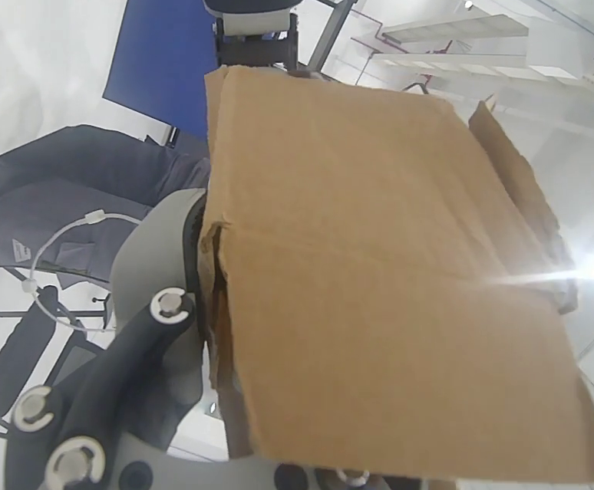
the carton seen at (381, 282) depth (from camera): 89 mm
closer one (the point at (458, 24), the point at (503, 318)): The point at (503, 318)
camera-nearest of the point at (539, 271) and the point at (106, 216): The point at (539, 271)
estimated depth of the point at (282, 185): 98 mm
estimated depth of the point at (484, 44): 6367 mm
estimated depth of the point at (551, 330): 95 mm
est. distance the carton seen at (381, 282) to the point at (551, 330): 41 mm
